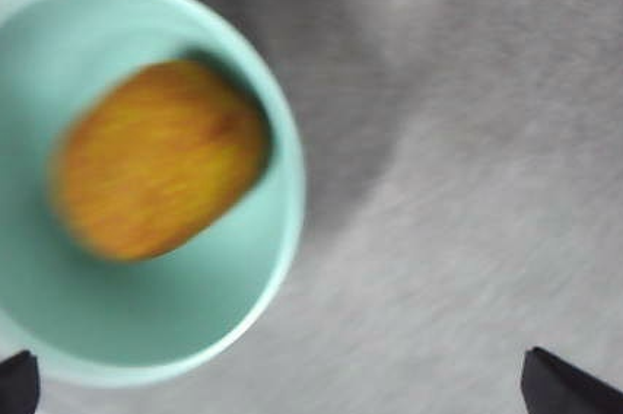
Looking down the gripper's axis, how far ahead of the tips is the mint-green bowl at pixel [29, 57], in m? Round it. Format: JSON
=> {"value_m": 0.11}
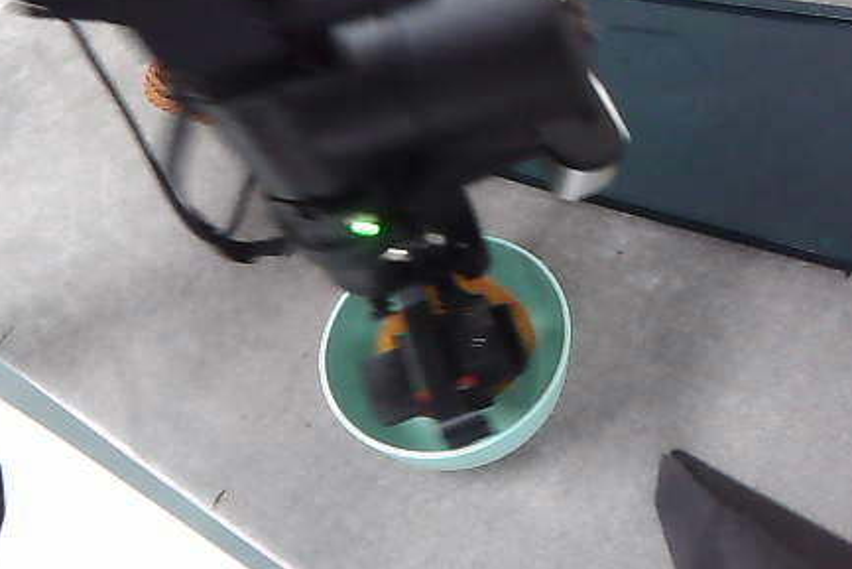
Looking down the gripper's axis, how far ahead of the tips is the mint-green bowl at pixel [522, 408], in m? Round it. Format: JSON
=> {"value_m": 0.24}
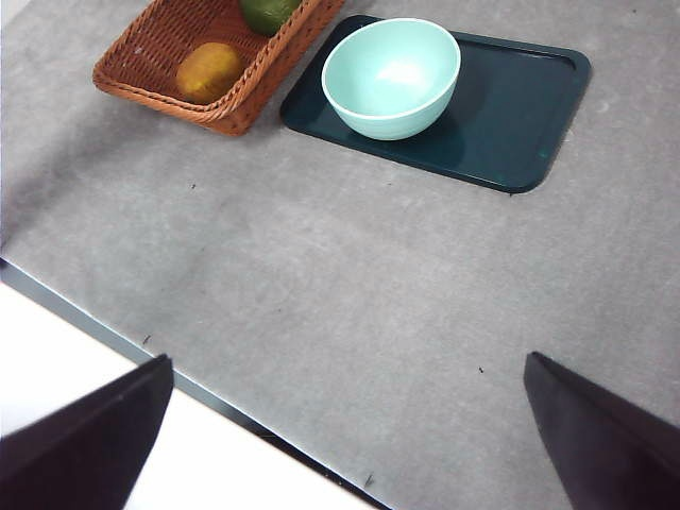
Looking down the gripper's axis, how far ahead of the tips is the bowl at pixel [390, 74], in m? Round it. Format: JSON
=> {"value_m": 0.39}
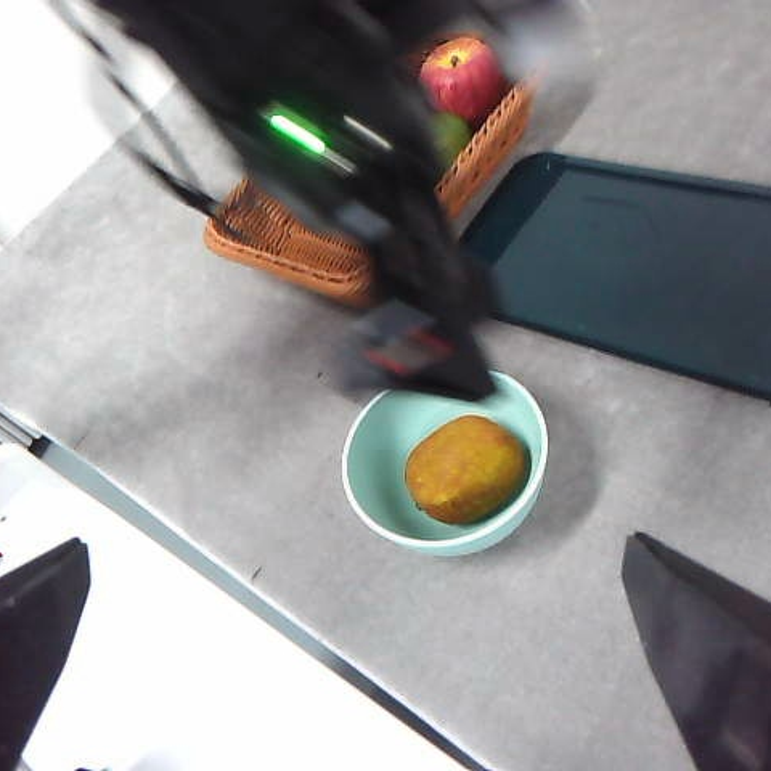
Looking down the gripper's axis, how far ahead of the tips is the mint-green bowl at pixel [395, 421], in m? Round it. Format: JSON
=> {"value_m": 0.32}
